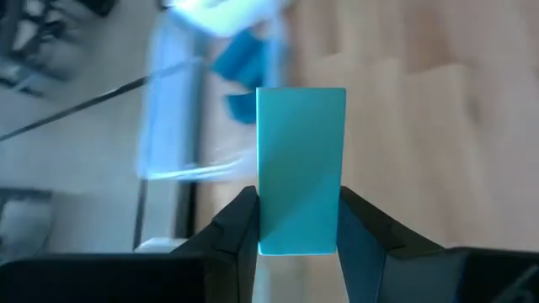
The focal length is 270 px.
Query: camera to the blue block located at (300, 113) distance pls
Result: It's roughly 0.088 metres from the lens.
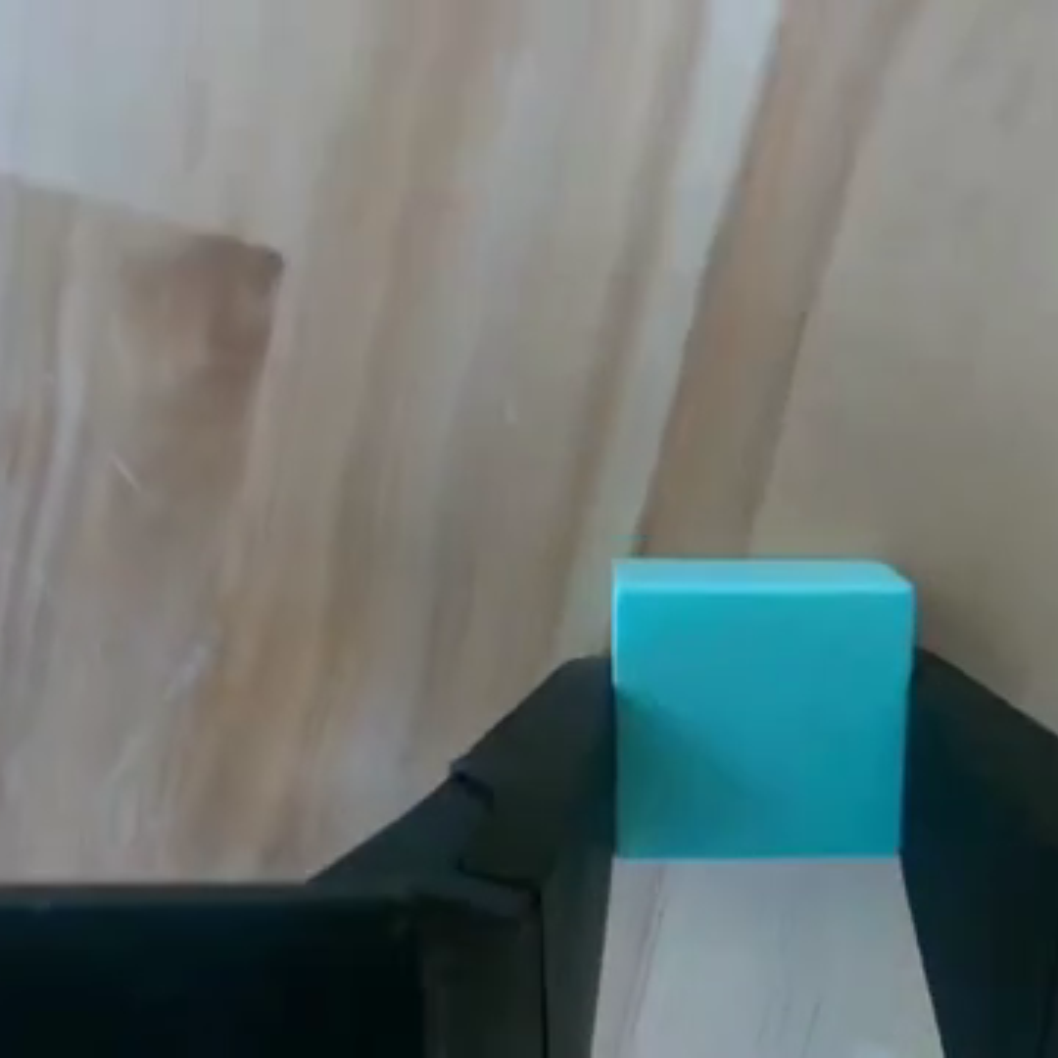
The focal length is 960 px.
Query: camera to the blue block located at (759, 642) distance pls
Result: It's roughly 0.089 metres from the lens.
